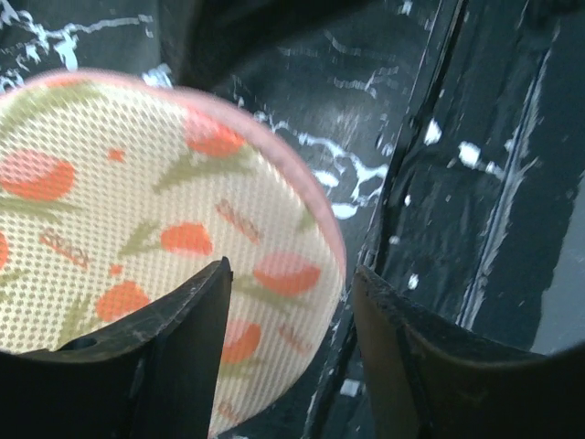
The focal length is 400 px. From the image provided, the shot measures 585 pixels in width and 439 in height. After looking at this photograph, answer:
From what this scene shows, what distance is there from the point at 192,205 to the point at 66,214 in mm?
53

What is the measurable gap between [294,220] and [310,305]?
0.145ft

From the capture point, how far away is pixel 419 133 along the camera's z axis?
246 millimetres

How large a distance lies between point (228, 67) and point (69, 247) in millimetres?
101

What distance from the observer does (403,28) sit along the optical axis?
0.800ft

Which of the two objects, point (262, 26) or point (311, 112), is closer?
point (262, 26)

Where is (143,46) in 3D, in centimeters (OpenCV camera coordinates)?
(-8.1, -9.4, 21.5)

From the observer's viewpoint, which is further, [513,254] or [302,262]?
[513,254]

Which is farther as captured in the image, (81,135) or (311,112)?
(311,112)

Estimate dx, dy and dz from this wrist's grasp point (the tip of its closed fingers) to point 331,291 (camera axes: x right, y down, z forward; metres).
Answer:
(0.019, 0.012, 0.030)

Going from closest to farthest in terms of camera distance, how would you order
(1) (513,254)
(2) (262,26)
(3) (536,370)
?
(3) (536,370), (2) (262,26), (1) (513,254)

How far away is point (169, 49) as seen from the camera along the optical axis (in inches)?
5.28

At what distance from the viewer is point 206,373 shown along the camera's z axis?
4.14 inches

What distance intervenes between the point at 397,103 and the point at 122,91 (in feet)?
0.539

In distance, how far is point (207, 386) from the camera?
0.107 meters

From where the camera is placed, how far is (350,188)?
23.7 cm

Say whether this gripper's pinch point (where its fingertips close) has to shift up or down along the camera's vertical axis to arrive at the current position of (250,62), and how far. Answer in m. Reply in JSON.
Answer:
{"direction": "up", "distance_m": 0.076}

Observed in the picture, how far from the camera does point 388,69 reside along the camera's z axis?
0.793 ft

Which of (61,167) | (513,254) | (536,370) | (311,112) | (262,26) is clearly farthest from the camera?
(513,254)

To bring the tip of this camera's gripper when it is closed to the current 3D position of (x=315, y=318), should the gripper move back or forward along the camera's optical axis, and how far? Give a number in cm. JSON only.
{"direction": "forward", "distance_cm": 3.3}

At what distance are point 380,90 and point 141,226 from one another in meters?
0.162

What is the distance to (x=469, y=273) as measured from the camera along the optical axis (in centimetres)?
25.2

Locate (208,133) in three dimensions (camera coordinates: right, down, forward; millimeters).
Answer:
(-30, -30, 141)

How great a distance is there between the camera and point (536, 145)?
259 mm

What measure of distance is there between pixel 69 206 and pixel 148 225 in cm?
3.2

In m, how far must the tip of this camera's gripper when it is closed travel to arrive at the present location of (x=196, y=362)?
0.059

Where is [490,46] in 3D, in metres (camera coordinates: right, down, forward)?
(0.129, -0.113, 0.256)
